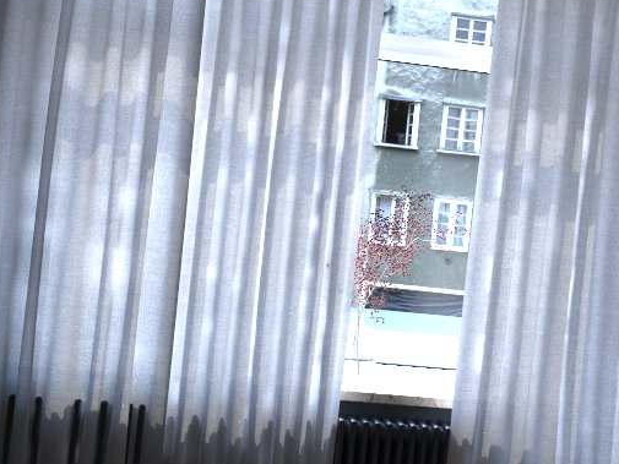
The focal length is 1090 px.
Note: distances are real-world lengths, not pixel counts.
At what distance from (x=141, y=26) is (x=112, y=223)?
2.36 feet

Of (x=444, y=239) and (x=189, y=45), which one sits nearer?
(x=189, y=45)

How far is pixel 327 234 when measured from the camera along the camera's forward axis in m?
4.05

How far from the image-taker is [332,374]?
158 inches

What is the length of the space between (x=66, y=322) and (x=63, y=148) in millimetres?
625

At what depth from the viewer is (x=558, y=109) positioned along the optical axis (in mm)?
4086

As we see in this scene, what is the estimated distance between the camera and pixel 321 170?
3997mm

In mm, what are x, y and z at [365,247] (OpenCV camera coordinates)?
(232, 65, 4446)

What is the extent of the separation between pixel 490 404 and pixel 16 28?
2.22m

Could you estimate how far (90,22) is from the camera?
12.8 ft

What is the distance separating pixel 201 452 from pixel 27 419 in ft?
2.07

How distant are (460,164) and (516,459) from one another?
3.97ft

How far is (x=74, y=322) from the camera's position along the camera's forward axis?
3.94 meters

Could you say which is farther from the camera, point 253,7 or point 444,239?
point 444,239

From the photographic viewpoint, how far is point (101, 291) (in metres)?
3.94

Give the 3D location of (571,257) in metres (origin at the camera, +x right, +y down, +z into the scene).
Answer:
(1.00, 0.10, 4.10)

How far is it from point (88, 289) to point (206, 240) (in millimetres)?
466

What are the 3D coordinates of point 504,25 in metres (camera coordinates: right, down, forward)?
(0.74, -0.78, 4.08)

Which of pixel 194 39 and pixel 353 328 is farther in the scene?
pixel 353 328

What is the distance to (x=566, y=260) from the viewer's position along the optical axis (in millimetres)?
4099

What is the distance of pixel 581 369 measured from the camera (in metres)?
4.12
